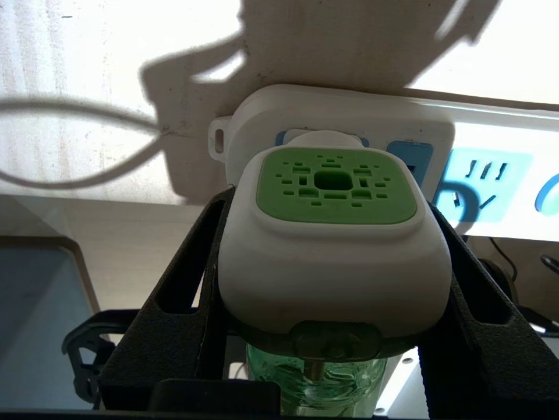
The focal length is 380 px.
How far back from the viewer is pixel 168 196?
0.195 metres

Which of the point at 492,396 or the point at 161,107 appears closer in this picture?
the point at 492,396

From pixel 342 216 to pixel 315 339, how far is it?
0.026 meters

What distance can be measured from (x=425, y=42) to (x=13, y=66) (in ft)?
0.543

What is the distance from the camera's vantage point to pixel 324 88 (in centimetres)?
15.9

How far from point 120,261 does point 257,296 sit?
53.64 inches

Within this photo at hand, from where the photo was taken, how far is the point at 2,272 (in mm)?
1160

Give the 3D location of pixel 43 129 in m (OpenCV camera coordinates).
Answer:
(-0.106, -0.036, 0.171)

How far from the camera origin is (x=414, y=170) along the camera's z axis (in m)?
0.146

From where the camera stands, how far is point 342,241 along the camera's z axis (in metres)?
0.077

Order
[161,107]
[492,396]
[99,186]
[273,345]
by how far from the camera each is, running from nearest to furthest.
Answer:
[492,396] < [273,345] < [161,107] < [99,186]

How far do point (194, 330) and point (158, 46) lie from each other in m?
0.120

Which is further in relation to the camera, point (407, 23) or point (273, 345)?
point (407, 23)

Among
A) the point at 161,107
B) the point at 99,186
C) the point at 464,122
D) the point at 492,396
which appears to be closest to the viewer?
the point at 492,396

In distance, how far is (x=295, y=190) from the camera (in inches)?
3.36

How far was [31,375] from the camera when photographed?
1042mm

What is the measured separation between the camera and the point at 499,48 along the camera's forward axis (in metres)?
0.148

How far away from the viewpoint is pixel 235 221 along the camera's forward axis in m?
0.084

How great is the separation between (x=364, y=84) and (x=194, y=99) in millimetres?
72

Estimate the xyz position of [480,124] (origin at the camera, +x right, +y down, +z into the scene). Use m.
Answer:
(0.076, -0.032, 0.140)

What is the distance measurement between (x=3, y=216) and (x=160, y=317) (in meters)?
1.402

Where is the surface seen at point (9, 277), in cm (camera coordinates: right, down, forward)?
(-81.5, 20.4, 114.6)

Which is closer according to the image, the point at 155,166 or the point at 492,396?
the point at 492,396
